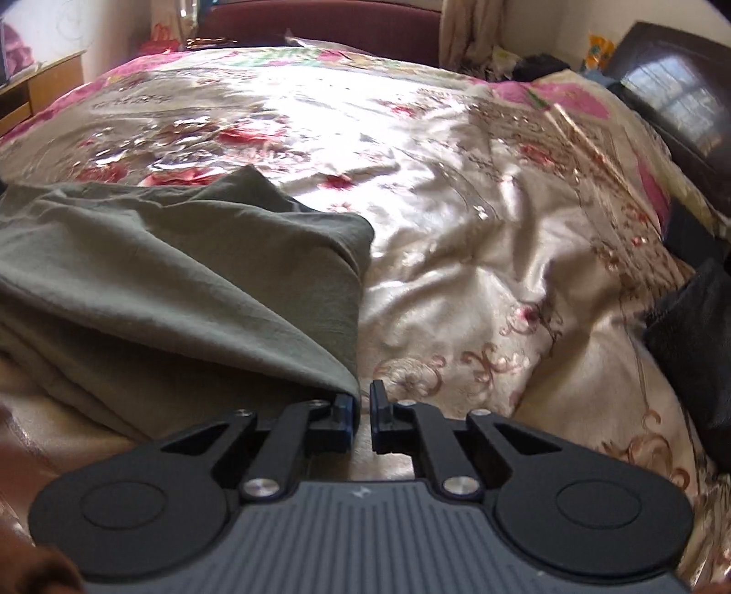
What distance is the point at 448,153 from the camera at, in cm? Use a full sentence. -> The depth of the point at 448,153 is 44.8 centimeters.
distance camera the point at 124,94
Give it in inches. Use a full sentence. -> The point at 124,94 lies at roughly 19.8 inches from the camera.
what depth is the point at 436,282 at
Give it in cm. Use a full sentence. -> From where the picture was taken, the point at 436,282 is about 24.5 centimeters away.
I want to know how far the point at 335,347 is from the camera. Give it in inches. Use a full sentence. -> The point at 335,347 appears at a camera distance of 6.5 inches.
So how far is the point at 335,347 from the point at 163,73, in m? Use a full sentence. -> The Euclidean distance from the point at 335,347 to the point at 163,73 measures 0.954 meters.
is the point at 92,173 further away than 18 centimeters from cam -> Yes.
